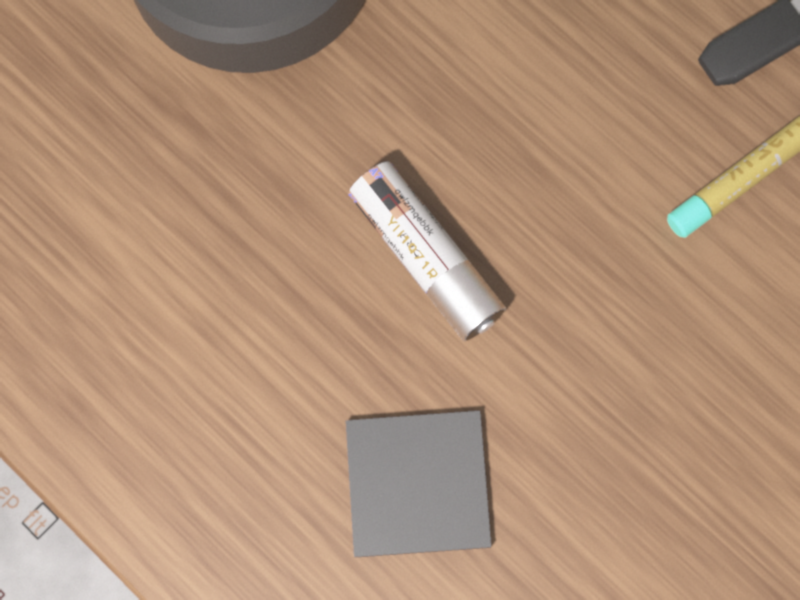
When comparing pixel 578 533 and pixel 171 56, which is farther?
pixel 171 56

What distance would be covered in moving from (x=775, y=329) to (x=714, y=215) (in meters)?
0.044

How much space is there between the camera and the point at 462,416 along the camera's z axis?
1.665 ft

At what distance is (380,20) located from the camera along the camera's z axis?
0.545m

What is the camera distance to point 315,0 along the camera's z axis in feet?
1.675

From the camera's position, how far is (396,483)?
503 mm

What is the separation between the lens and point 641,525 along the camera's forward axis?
503mm

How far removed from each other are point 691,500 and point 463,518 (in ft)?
0.250

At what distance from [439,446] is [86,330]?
128 millimetres

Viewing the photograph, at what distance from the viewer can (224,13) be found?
51.1 cm

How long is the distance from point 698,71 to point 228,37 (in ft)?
0.542

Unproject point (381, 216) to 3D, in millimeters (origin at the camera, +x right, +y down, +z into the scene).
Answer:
(-6, -28, 513)

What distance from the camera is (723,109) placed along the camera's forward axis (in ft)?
1.751

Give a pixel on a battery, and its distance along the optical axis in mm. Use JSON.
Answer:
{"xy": [426, 251], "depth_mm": 507}

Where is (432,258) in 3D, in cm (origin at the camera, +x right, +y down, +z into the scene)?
(1.1, -1.4, 50.7)

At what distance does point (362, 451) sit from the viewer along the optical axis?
0.506 metres

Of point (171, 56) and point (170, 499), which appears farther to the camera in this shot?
point (171, 56)
